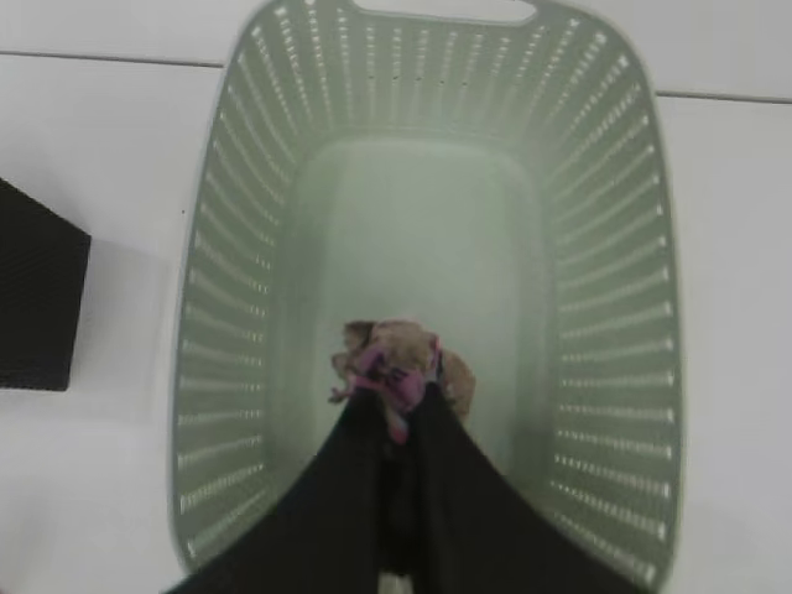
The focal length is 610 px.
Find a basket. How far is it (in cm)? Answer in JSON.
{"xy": [458, 173], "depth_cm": 30.0}
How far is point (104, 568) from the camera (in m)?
0.253
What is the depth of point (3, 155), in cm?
29.3
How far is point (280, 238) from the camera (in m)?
0.283
